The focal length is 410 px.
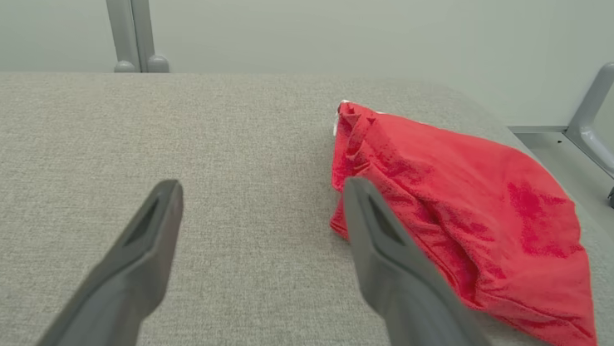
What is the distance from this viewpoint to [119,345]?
2.58 inches

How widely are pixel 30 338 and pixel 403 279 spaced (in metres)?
0.188

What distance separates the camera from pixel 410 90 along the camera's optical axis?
0.445 metres

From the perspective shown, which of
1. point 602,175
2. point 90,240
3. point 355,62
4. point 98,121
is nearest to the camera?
point 90,240

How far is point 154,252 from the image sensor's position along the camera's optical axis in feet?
0.263

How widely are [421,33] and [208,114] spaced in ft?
1.825

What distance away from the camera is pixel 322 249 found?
246 mm

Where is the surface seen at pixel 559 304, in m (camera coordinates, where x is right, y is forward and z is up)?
(0.119, 0.212, -0.062)

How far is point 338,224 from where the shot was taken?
25.3 cm

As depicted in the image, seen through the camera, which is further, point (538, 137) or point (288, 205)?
point (538, 137)

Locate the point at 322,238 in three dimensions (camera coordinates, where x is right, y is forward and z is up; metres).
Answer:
(0.009, 0.252, -0.039)

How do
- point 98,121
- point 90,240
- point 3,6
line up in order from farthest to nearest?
point 3,6, point 98,121, point 90,240

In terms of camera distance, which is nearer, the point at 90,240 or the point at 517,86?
the point at 90,240

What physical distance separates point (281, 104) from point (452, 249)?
212 mm

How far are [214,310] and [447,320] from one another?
0.157 meters

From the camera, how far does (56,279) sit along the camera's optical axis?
0.667 ft

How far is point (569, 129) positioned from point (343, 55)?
22.37 inches

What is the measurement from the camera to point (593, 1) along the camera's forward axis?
78.9cm

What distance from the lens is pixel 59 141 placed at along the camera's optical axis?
29.1cm

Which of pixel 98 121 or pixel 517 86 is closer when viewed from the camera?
pixel 98 121

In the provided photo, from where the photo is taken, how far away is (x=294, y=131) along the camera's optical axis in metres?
0.341

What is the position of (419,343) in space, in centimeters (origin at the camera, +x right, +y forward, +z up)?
(1.8, 7.2, -2.8)

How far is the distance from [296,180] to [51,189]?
0.544 feet
